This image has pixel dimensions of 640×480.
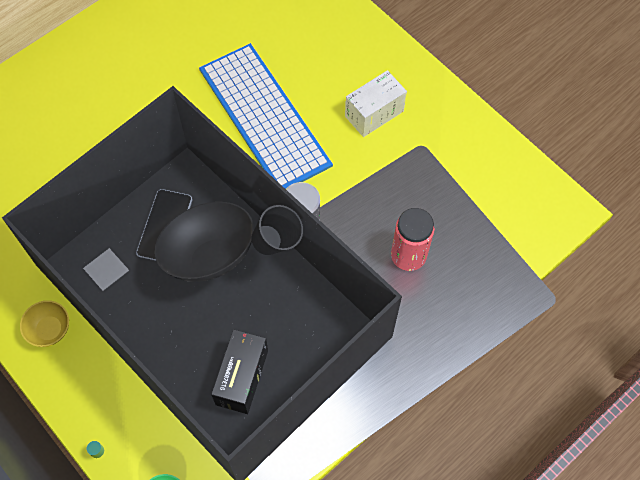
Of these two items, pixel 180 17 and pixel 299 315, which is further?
pixel 180 17

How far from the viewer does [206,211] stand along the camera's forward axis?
178.2 cm

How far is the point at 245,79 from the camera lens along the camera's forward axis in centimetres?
198.5

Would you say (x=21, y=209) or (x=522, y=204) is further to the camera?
(x=522, y=204)

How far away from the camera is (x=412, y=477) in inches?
94.52

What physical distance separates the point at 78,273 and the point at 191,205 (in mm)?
263

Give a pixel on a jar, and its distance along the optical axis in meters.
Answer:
(412, 239), 1.681 meters

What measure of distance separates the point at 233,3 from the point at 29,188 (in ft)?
2.06

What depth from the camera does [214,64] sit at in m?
2.00

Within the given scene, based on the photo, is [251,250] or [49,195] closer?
[49,195]

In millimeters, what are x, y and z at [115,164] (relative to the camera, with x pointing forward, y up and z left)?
(1762, 146, 396)

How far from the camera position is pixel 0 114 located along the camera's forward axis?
1.97 metres

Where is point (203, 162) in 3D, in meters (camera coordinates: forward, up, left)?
(1.911, 0.163, 0.244)

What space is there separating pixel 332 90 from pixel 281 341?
58.5 centimetres

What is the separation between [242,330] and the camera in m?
1.76

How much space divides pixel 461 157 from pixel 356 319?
1.409 feet

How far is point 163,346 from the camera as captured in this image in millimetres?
1744

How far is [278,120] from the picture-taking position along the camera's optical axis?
1.95 meters

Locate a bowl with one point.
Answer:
[44,323]
